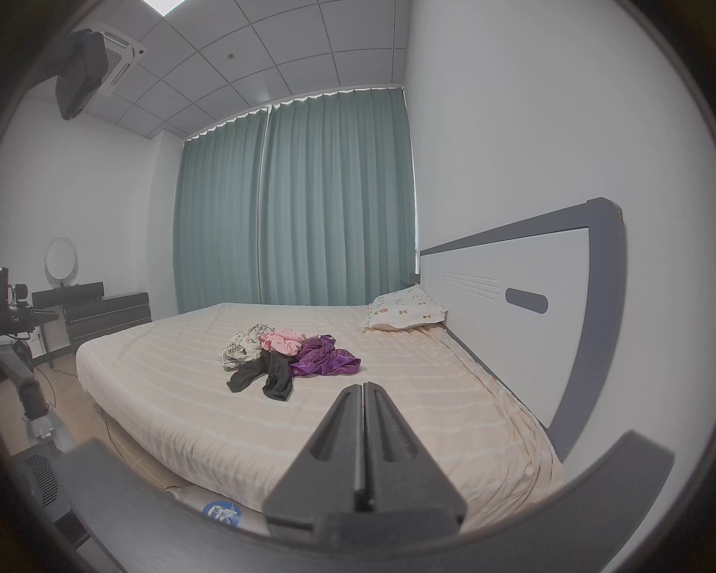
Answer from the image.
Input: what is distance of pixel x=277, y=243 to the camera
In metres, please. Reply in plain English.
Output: I'd estimate 2.02 m.
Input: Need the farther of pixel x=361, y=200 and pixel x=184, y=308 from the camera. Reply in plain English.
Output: My answer is pixel x=184, y=308.
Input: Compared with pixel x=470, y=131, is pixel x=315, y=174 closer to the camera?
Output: no
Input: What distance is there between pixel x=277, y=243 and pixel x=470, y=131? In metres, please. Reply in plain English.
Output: ~1.98 m
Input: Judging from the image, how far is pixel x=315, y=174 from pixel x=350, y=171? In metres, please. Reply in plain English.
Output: Around 0.38 m.
